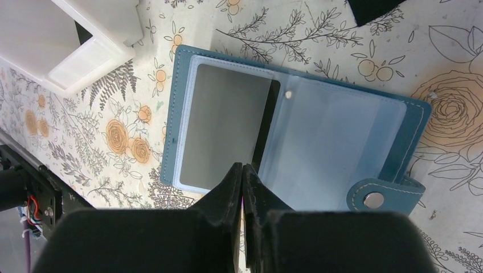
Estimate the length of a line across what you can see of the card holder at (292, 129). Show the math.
Physical size ≈ 13.9 cm
Opposite edges: (168, 115), (410, 156)
Size in the image = √((410 - 168)² + (156 - 115)²) = 245 px
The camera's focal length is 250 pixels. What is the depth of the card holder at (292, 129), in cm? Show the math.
Distance from the camera = focal length · physical size / size in the image = 250 · 13.9 / 245 = 14.2 cm
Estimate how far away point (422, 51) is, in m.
0.129
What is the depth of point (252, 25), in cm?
17.4
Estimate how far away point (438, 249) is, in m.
0.139
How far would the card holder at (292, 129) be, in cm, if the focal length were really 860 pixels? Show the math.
Distance from the camera = focal length · physical size / size in the image = 860 · 13.9 / 245 = 48.8 cm
